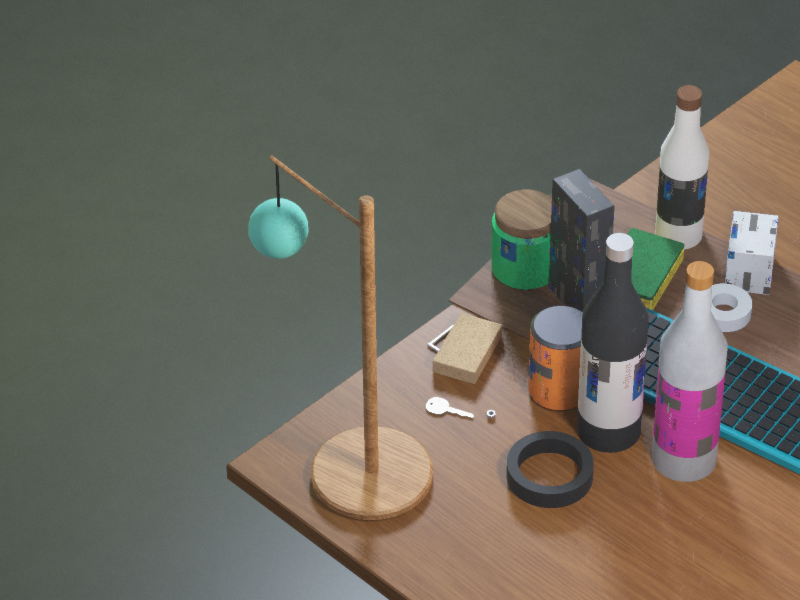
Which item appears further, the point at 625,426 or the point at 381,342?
the point at 381,342

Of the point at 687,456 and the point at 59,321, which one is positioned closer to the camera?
the point at 687,456

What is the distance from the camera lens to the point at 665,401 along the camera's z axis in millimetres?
3367

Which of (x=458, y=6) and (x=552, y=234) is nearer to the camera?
(x=552, y=234)

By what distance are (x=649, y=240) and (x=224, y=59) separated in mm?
1681

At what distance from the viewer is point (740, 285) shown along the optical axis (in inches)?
144.06

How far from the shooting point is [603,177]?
497.8cm

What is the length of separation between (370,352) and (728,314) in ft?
1.77

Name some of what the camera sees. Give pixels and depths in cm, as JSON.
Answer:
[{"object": "box", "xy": [751, 251], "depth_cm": 362.3}]

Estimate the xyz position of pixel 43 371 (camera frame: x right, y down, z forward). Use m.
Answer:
(-0.562, 0.113, 4.651)

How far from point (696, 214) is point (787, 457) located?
39.2 cm

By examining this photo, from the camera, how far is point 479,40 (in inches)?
206.71

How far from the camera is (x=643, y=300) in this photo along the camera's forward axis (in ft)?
11.90

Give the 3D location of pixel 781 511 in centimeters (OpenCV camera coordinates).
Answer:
(44.0, 24.4, 340.2)

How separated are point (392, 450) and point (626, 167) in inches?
64.49

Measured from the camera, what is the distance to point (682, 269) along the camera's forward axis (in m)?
3.70

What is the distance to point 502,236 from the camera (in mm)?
3623

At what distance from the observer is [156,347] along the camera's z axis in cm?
468.8
